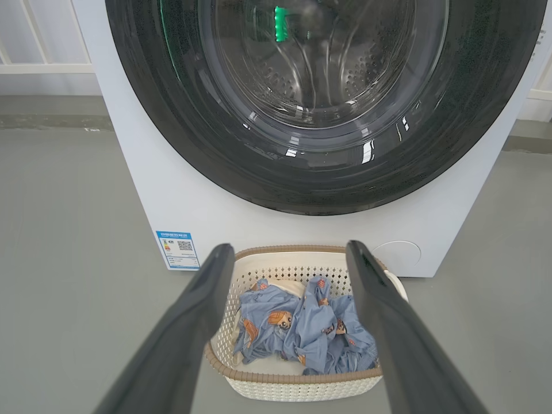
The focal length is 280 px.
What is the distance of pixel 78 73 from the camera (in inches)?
46.48

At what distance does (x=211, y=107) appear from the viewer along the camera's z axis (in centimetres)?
39.0

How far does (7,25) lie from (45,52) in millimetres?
144

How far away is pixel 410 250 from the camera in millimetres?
551

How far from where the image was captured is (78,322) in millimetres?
555

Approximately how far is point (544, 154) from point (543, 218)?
568 mm

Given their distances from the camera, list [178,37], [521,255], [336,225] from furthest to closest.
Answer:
[521,255]
[336,225]
[178,37]

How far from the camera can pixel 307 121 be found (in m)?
0.439

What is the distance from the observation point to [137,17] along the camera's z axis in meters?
0.313

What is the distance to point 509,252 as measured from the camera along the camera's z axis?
2.252 ft

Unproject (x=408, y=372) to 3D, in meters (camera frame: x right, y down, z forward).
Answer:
(0.031, 0.039, 0.065)

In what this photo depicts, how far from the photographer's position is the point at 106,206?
825 millimetres

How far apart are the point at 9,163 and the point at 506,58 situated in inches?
53.65

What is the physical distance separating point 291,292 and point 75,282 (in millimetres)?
467

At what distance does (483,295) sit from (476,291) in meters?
0.015

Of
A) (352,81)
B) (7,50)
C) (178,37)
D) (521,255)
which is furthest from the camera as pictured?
(7,50)

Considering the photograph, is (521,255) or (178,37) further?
(521,255)

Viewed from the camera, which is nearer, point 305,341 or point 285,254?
point 305,341

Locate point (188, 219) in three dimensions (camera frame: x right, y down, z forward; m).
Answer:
(-0.157, 0.023, 0.527)

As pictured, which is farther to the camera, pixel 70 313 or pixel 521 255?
pixel 521 255

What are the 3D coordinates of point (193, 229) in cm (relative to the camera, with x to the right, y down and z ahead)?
(-15.3, 4.2, 54.4)

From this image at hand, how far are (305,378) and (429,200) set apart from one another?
34.1cm

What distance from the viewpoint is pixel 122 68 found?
370 mm
